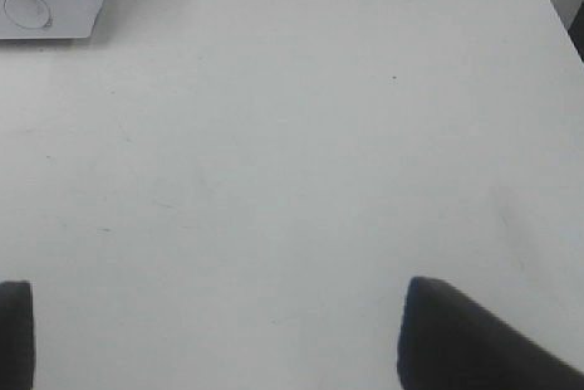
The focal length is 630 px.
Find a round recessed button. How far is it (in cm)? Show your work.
Position in the image: (25, 9)
Opposite edges: (5, 10), (49, 10)
Size in pixels = 49 - 5 = 44 px
Actual size: about 3.5 cm
Depth = focal length * actual size / size in pixels = 630 * 3.5 / 44 = 50.1 cm
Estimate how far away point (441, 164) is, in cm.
44.7
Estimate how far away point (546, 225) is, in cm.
41.2
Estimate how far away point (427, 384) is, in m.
0.109
